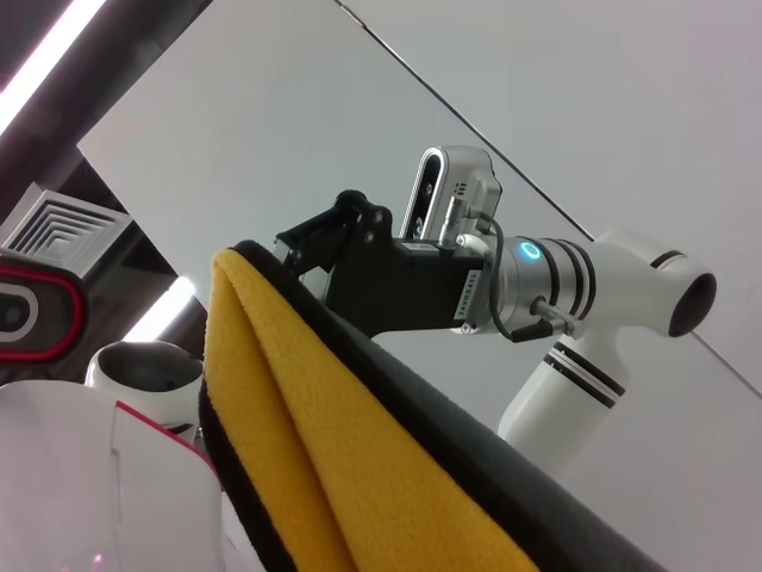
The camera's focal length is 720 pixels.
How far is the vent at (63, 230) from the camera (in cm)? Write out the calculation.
Physical size ≈ 43.2 cm
Endpoints: (13, 212), (108, 247)
Apparent size = √((108 − 13)² + (247 − 212)²) = 101 px
Distance = focal length × physical size / apparent size = 720 × 43.2 / 101 = 308.0 cm
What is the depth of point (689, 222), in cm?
74.4
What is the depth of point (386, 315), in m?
0.365
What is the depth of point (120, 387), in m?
0.466
